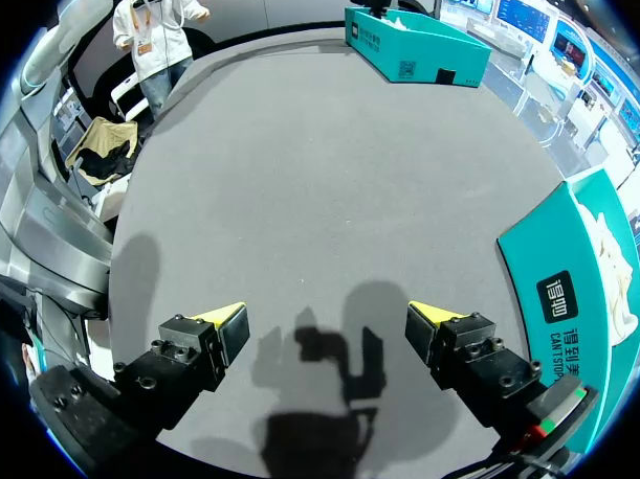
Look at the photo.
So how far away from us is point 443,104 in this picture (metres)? 0.36 m
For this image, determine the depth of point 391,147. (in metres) 0.31 m
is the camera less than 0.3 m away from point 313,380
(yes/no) Yes
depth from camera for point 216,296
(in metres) 0.24 m
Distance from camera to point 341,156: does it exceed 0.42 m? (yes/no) No
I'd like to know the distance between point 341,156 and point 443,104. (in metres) 0.29 m
